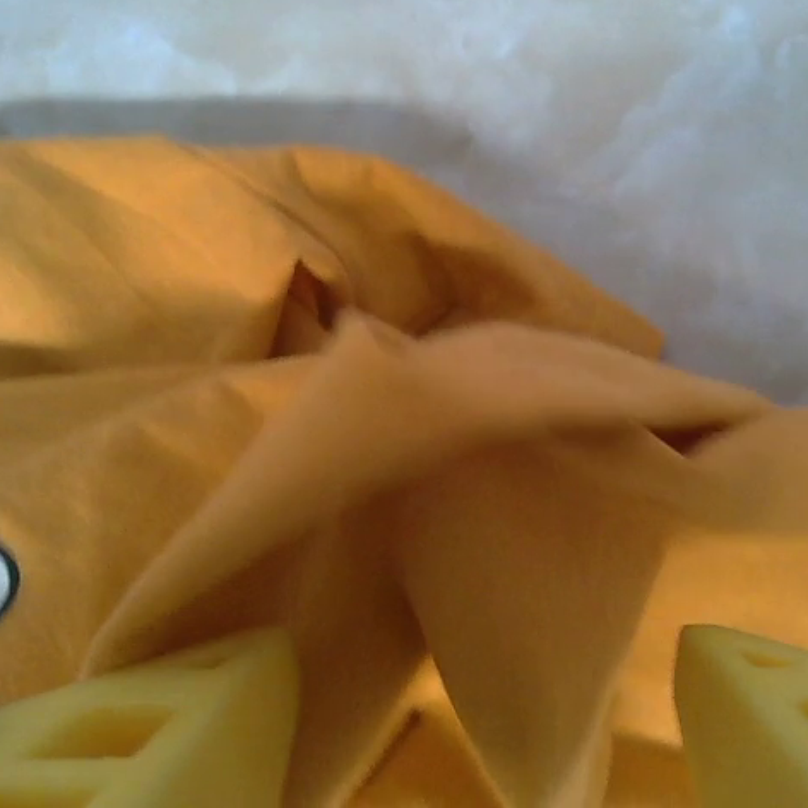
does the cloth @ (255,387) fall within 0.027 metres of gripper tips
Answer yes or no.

no

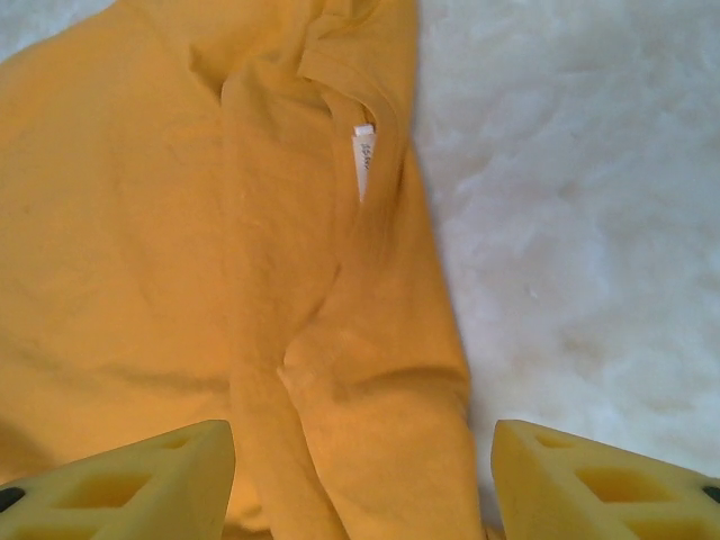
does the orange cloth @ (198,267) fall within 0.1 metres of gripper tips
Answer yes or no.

no

